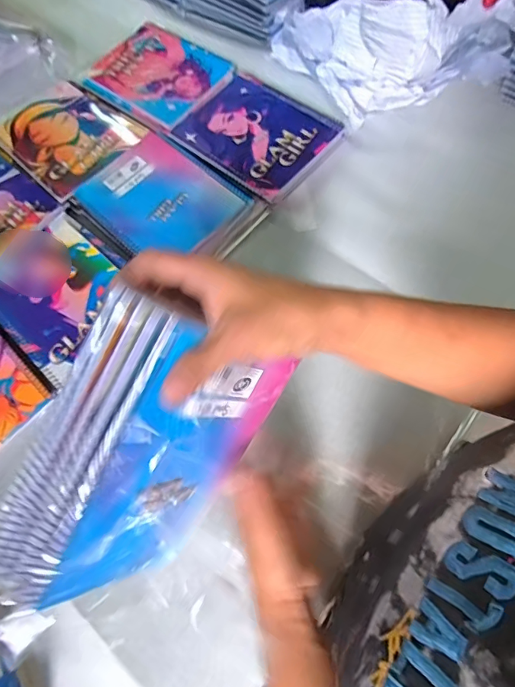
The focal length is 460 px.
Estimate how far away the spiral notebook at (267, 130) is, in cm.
65.4
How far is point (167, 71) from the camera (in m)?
0.710
